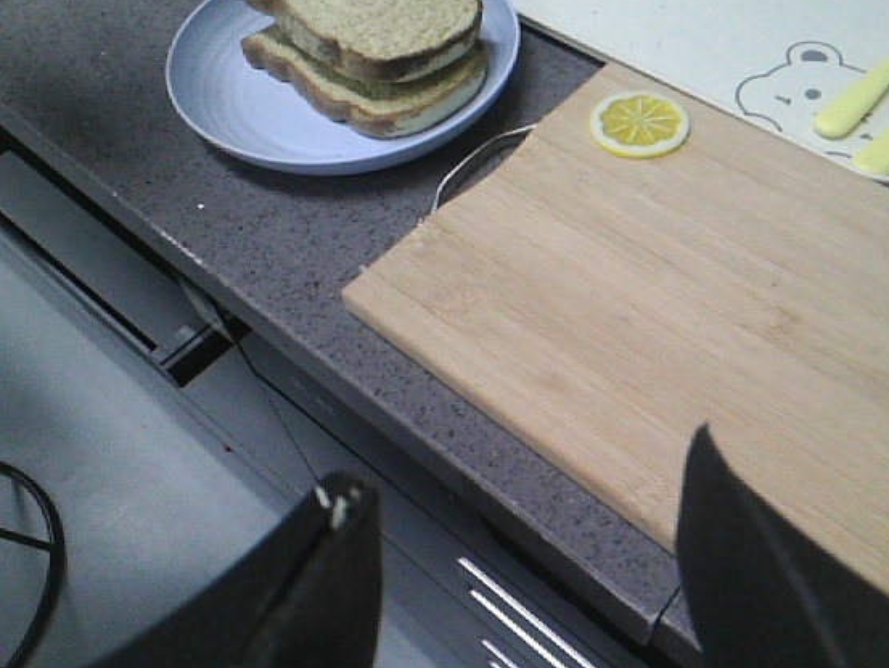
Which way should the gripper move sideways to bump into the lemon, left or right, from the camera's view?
right

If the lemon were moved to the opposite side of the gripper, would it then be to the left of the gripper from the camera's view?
yes

